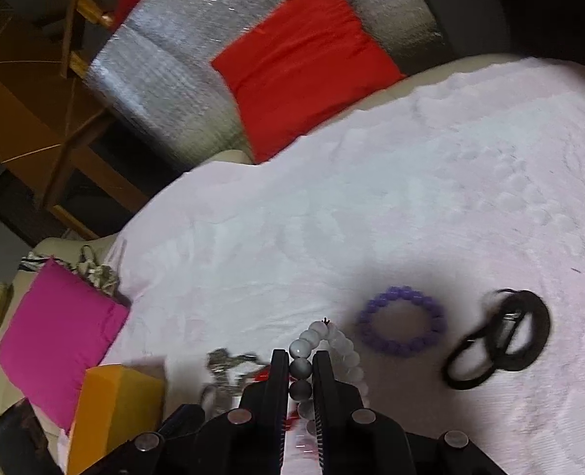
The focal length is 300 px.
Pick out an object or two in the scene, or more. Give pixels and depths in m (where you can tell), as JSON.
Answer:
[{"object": "white bead bracelet", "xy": [301, 351]}, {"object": "black hair ties", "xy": [501, 340]}, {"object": "purple bead bracelet", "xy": [400, 326]}, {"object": "pale pink cloth", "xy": [487, 190], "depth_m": 0.207}]

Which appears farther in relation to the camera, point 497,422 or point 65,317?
point 65,317

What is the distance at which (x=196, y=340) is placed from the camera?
32.8cm

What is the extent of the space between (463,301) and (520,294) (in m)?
0.040

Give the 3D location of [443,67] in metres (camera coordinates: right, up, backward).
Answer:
(0.285, 0.342, -0.462)

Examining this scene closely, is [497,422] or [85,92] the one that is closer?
[497,422]

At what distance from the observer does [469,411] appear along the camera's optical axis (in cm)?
12.3

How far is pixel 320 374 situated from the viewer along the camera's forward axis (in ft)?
0.312

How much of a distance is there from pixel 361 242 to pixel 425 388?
14.1 centimetres

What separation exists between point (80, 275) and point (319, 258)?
812mm

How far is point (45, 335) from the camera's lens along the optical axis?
21.13 inches

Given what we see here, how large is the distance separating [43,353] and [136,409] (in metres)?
0.516

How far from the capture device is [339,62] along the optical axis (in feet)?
1.921

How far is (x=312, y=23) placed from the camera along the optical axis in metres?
0.596

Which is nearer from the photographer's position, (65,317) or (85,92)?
(65,317)

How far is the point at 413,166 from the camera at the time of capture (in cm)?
28.4

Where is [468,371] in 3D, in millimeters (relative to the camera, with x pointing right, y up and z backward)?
(102, -73, -138)

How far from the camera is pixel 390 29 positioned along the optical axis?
25.60 inches
